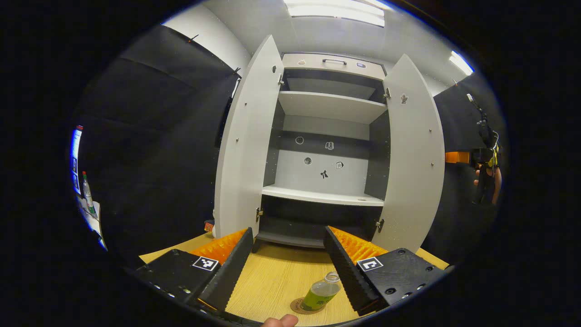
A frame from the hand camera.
Q: Are the camera and the surface at [210, 170] separated by more than 50 cm? (Y/N)
A: Y
Q: Camera distance of the surface at [374, 199]?
A: 49.2 cm
Q: The white cabinet seen at [323, 150] further away than the surface at [367, 230]? (Y/N)
A: Y
